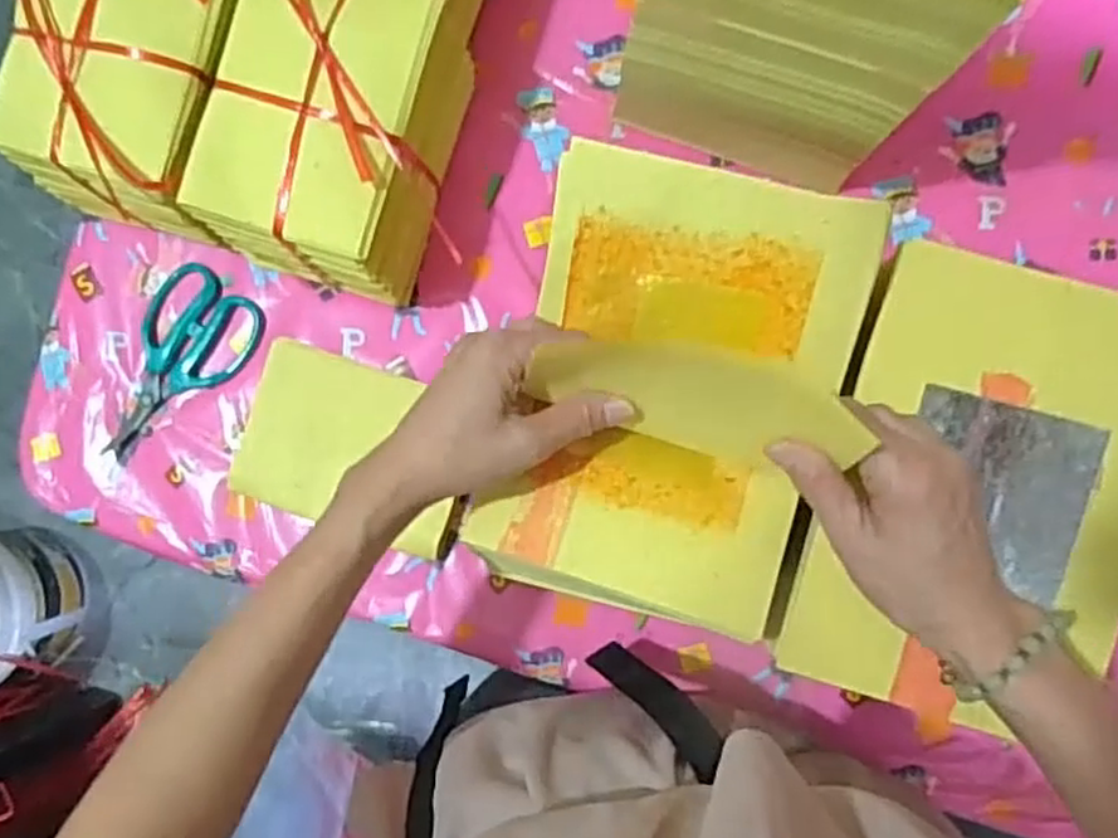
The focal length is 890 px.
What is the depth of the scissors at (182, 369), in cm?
65.8
